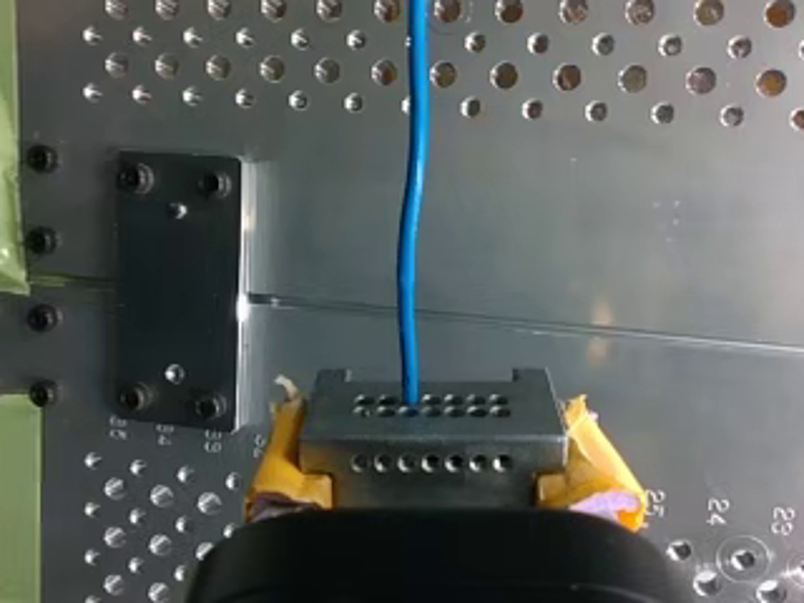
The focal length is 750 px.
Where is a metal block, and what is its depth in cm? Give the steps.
Position in the image: (179, 199)
Endpoints: (178, 157), (178, 423)
Size in pixels = 423 − 157 = 266 px
Real size ≈ 9.7 cm
Depth = focal length × real size ÷ size in pixels = 750 × 9.7 ÷ 266 = 27.3 cm
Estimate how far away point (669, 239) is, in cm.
24.0
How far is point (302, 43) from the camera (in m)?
0.257
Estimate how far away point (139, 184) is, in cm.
26.9
